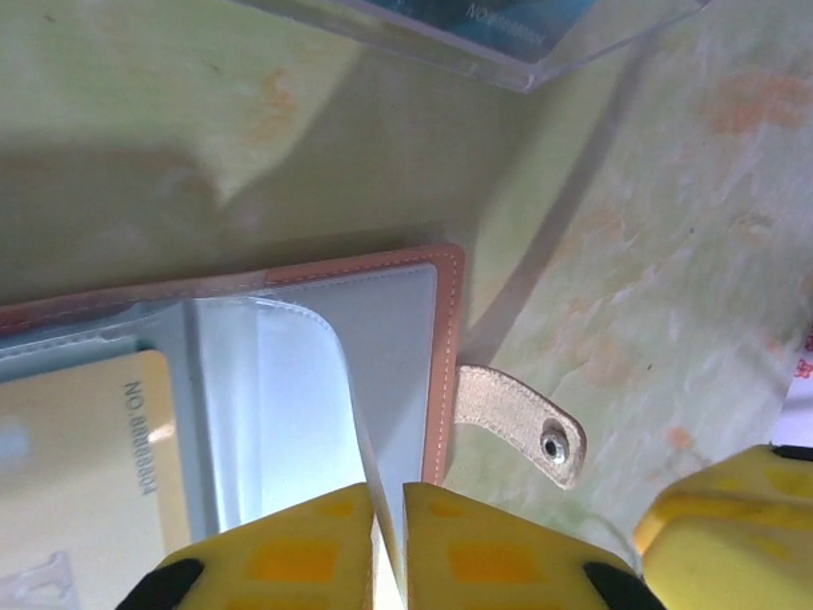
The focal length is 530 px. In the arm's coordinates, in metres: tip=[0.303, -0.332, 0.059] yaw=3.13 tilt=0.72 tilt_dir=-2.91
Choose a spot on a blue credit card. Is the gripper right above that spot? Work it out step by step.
Blue credit card: at (520, 24)
Going straight down, the gripper lands at: (296, 401)
Gap right in the image ≈ 0.060 m
Gap up in the image ≈ 0.082 m
Image right, in the arm's axes = (cos(yaw), sin(yaw)) = (cos(3.13), sin(3.13)) = (-1.000, 0.012)
Image up, in the arm's axes = (-sin(yaw), cos(yaw)) = (-0.012, -1.000)
Move = gap right * image right + gap up * image up = 0.060 * (-1.000, 0.012) + 0.082 * (-0.012, -1.000) = (-0.061, -0.081) m
New position = tip + move = (0.303, -0.332) + (-0.061, -0.081) = (0.242, -0.413) m
Distance to move = sqrt((-0.061)^2 + (-0.081)^2) = 0.101 m
Lined up (within 0.02 m)? 0.101 >= 0.02, so no
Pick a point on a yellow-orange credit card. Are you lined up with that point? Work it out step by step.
Yellow-orange credit card: at (71, 504)
Going straight down, the gripper lands at: (296, 401)
Gap right in the image ≈ -0.047 m
Gap up in the image ≈ -0.005 m
Image right, in the arm's axes = (cos(yaw), sin(yaw)) = (cos(3.13), sin(3.13)) = (-1.000, 0.012)
Image up, in the arm's axes = (-sin(yaw), cos(yaw)) = (-0.012, -1.000)
Move = gap right * image right + gap up * image up = -0.047 * (-1.000, 0.012) + (-0.005) * (-0.012, -1.000) = (0.047, 0.004) m
New position = tip + move = (0.303, -0.332) + (0.047, 0.004) = (0.350, -0.328) m
Distance to move = sqrt(0.047^2 + 0.004^2) = 0.047 m
Lined up (within 0.02 m)? 0.047 >= 0.02, so no
